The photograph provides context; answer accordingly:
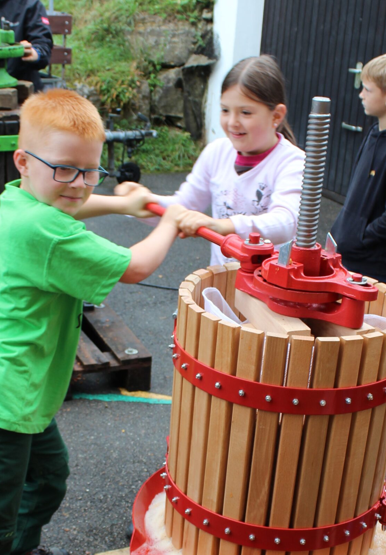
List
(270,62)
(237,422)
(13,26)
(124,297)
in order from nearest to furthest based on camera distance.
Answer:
(237,422) → (270,62) → (13,26) → (124,297)

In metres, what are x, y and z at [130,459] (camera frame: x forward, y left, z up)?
(3.39, 0.28, -0.82)

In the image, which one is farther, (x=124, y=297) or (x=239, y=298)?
(x=124, y=297)

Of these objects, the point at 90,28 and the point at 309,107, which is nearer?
the point at 309,107

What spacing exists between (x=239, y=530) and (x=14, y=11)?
3.91 meters

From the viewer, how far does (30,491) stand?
8.06 ft

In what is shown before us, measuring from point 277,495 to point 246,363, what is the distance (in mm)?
322

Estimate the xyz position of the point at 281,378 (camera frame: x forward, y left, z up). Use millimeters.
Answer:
(1635, -189, -216)

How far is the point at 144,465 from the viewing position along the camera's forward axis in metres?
3.36

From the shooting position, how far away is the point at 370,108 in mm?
3880

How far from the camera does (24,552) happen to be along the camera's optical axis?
2568 millimetres

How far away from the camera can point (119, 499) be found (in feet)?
10.2

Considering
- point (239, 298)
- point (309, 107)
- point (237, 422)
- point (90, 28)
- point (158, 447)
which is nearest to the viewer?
point (237, 422)

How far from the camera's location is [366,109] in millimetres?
3891

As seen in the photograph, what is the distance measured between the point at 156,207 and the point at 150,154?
6777 millimetres

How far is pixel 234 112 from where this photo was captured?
2598 mm

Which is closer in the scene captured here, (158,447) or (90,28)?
(158,447)

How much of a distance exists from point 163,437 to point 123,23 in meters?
7.08

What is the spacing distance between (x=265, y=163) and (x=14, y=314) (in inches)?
43.6

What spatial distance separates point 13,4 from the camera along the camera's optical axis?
4.75 m

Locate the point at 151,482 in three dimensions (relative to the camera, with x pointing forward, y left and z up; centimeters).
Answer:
(224, 12, -61)

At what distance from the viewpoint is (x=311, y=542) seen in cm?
175

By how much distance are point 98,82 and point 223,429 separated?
7.84 meters
